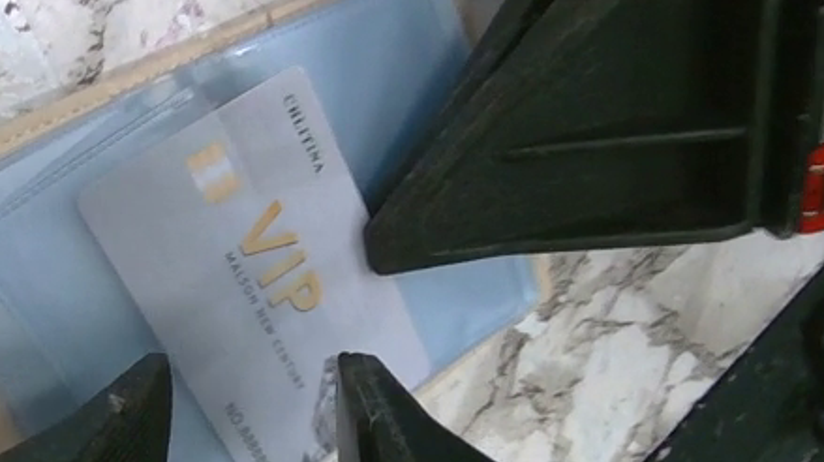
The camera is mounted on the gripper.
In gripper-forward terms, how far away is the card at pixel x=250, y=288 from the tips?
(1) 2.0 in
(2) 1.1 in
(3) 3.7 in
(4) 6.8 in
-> (2)
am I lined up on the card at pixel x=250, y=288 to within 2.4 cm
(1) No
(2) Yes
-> (2)
